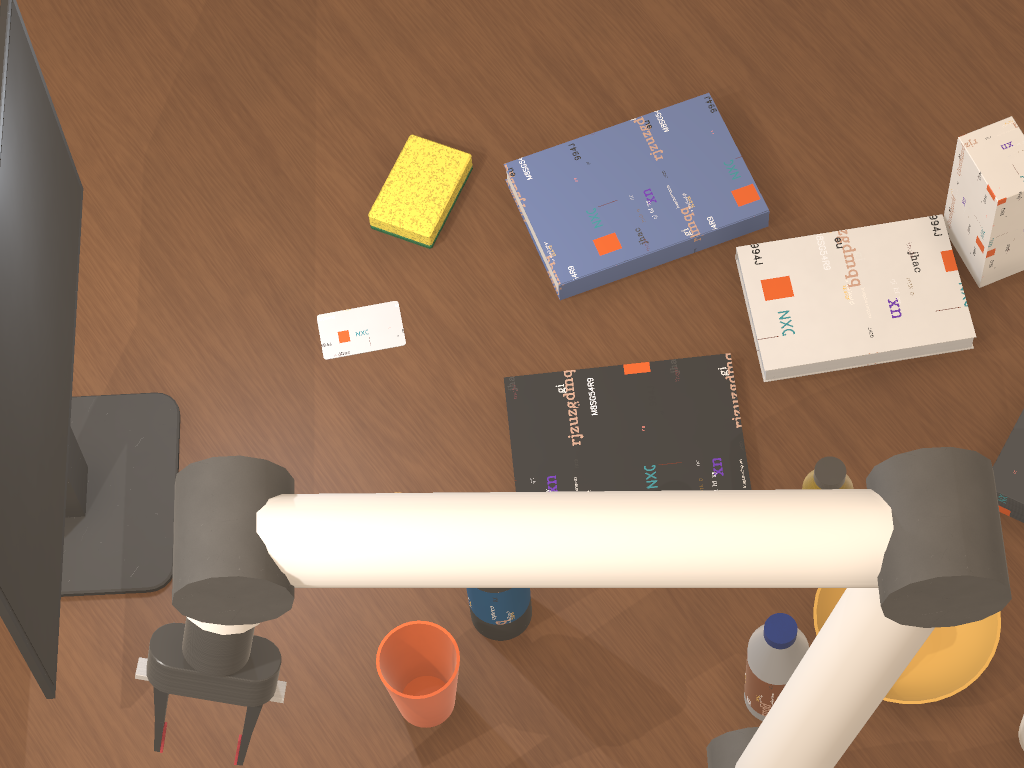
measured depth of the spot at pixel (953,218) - 269 centimetres.
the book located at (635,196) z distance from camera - 274 centimetres.
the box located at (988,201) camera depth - 258 centimetres.
